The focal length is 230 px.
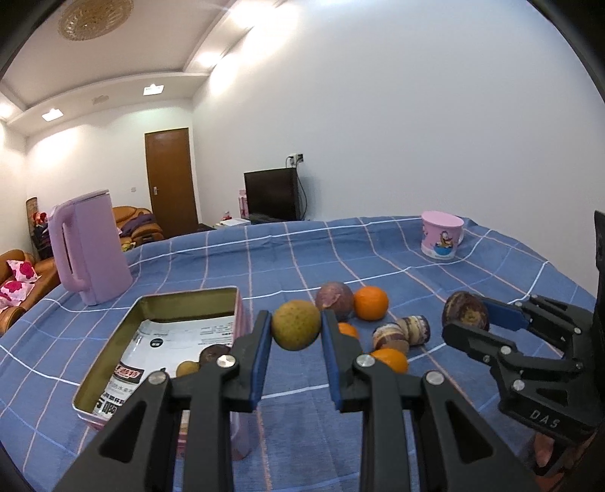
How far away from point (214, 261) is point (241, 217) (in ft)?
7.198

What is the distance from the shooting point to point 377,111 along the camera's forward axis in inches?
42.79

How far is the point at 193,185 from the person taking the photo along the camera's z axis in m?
4.035

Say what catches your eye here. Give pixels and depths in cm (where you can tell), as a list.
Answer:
- bench [287, 265]: 44.9 cm
- purple-brown fruit [335, 301]: 25.5 cm
- round yellow-green fruit [295, 330]: 10.6 cm
- pink cartoon mug [441, 235]: 40.7 cm
- pink tin [242, 325]
- small yellowish fruit [187, 368]

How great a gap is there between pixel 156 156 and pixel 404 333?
458.7cm

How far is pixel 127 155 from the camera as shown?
9.800 feet

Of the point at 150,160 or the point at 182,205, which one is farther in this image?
the point at 182,205

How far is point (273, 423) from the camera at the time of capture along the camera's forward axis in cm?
15.1

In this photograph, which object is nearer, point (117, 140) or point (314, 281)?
point (314, 281)

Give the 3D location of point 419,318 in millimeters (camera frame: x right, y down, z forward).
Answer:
(133, 64, 217)

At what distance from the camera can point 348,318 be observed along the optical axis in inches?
11.13

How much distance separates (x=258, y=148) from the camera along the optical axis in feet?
6.979

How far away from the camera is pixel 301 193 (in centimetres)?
180.6

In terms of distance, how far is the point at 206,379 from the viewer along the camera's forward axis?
67mm

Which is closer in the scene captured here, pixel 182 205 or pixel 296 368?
pixel 296 368

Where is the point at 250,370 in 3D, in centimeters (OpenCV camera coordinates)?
(-1.7, 4.1, 7.6)

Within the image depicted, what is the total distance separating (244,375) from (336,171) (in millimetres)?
1583

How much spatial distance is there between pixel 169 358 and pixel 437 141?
1283 mm
